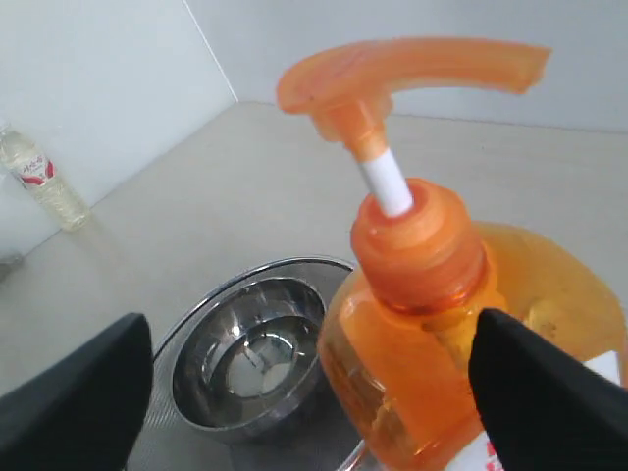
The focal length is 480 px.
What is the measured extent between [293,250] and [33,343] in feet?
1.276

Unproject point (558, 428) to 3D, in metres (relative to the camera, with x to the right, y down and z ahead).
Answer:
(0.041, 0.035, 0.081)

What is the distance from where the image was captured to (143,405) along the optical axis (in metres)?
0.115

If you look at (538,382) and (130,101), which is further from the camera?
(130,101)

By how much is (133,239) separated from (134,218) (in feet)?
0.265

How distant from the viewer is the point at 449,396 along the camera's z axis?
13.8 cm

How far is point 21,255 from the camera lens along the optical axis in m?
0.934

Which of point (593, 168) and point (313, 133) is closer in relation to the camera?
point (593, 168)

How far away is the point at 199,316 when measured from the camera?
43.5 centimetres

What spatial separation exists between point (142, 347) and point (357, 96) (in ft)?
0.253

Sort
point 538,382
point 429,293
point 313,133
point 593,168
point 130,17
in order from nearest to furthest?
point 538,382 → point 429,293 → point 593,168 → point 313,133 → point 130,17

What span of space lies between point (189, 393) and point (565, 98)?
1.607 feet

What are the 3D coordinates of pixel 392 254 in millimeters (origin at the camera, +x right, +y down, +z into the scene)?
(22, 11, 136)

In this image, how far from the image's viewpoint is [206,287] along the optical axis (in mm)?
608

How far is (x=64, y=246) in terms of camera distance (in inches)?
35.58

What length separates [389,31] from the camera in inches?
26.19

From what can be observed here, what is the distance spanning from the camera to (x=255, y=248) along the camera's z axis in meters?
0.634

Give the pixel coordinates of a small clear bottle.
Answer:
(39, 177)
